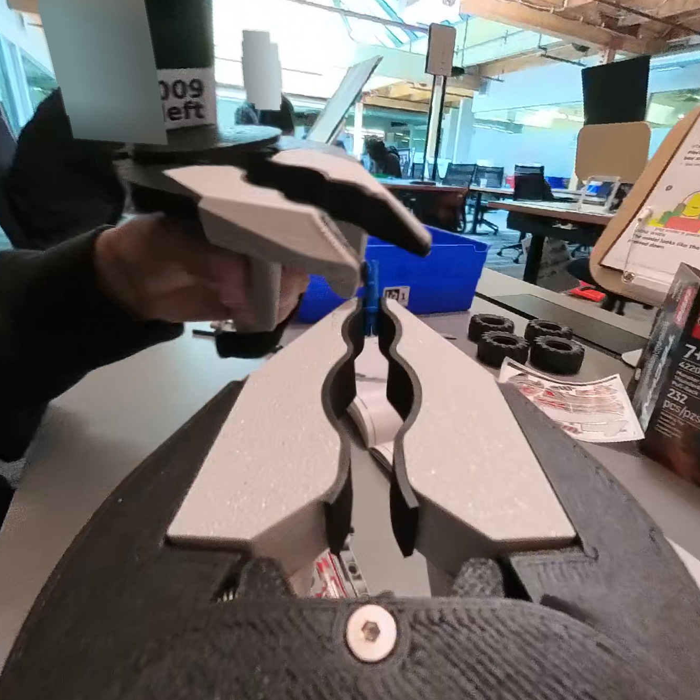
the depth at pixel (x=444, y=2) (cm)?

453.9

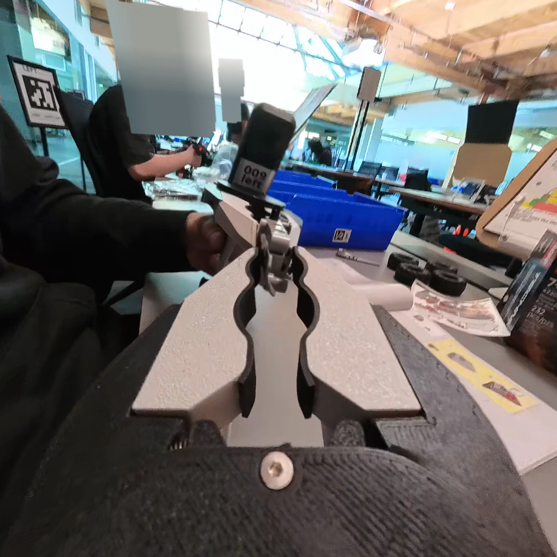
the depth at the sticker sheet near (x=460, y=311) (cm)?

42.6

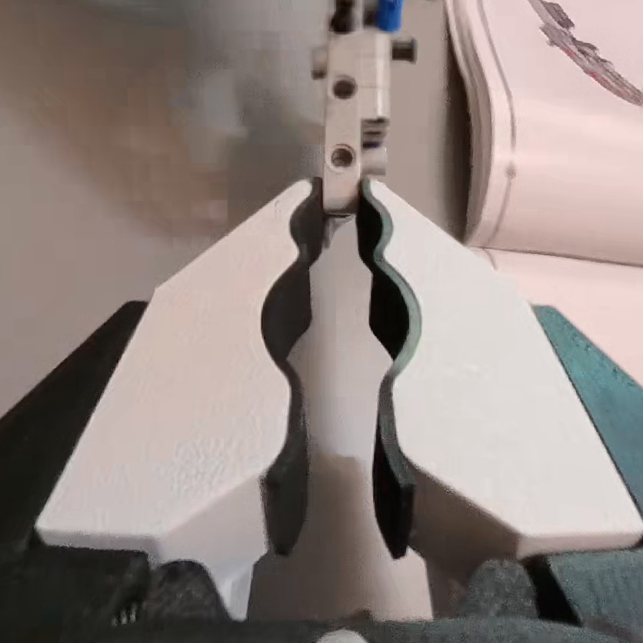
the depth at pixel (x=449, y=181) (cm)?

19.7

